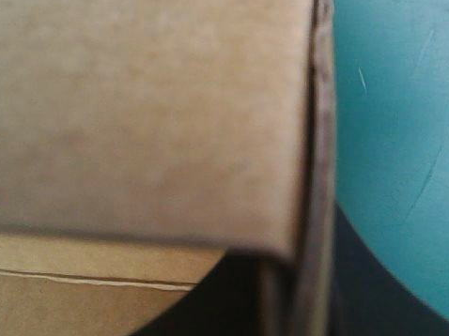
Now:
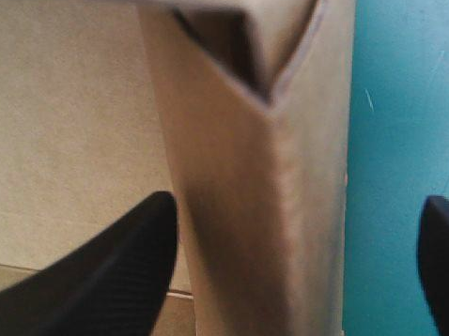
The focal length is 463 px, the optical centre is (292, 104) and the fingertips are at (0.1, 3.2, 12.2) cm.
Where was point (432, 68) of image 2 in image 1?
[421, 48]
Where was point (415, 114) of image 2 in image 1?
[405, 91]
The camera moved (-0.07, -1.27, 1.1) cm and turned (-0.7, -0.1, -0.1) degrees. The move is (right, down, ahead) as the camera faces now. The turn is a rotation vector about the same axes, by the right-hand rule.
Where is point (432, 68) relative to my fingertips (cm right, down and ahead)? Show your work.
Same point in image 1: (421, 48)
Lens distortion: small
Without the rotation = (421, 48) rotated by (0.7, 0.1, 0.1) degrees = (422, 42)
Disparity in y = 42 - 68 = -26 px
Pixels from centre = 42 - 104 = -62 px
Depth = (focal length * move down - pixels from centre * move ahead) / disparity = (463 * (-1.27) - (-62) * 1.1) / (-26) = (-588.01 - (-68.2)) / (-26) = -519.81 / (-26) = 20.0 cm
Right of the camera = (x - centre x) * depth / focal length = (432 - 292) * 20.0 / 463 = 6.0 cm
Down from the camera = (y - centre y) * depth / focal length = (68 - 104) * 20.0 / 463 = -1.6 cm
From the fingertips = (right, down, depth) - fingertips = (6.0, -1.6, 20.0) - (0.1, 3.2, 12.2) = (5.9, -4.8, 7.8) cm
Between the fingers? no
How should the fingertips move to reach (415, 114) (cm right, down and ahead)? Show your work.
Same point in image 1: (405, 91)
Lens distortion: small
Without the rotation = (405, 91) rotated by (0.7, 0.1, 0.1) degrees = (406, 86)
Disparity in y = 86 - 114 = -28 px
Pixels from centre = 86 - 104 = -18 px
Depth = (focal length * move down - pixels from centre * move ahead) / disparity = (463 * (-1.27) - (-18) * 1.1) / (-28) = (-588.01 - (-19.8)) / (-28) = -568.21 / (-28) = 20.3 cm
Right of the camera = (x - centre x) * depth / focal length = (415 - 292) * 20.3 / 463 = 5.4 cm
Down from the camera = (y - centre y) * depth / focal length = (114 - 104) * 20.3 / 463 = 0.4 cm
From the fingertips = (right, down, depth) - fingertips = (5.4, 0.4, 20.3) - (0.1, 3.2, 12.2) = (5.3, -2.8, 8.1) cm
Between the fingers? no
